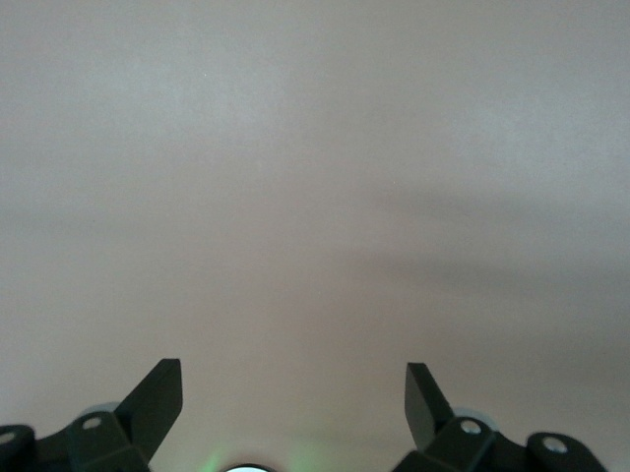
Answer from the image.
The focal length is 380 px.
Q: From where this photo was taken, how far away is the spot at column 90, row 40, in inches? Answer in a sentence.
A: The distance between the lens and the spot at column 90, row 40 is 19.7 inches.
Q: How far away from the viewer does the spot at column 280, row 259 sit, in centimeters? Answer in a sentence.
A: The z-distance from the camera to the spot at column 280, row 259 is 56.5 centimeters.
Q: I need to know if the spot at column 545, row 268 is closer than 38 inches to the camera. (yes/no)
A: Yes.
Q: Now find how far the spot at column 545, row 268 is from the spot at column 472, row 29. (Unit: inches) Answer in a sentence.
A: The real-world distance between the spot at column 472, row 29 and the spot at column 545, row 268 is approximately 13.8 inches.
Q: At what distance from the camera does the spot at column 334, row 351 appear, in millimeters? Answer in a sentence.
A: The spot at column 334, row 351 lies at roughly 598 millimeters from the camera.
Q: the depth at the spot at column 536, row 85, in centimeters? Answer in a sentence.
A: The camera sees the spot at column 536, row 85 at a depth of 50.0 centimeters.
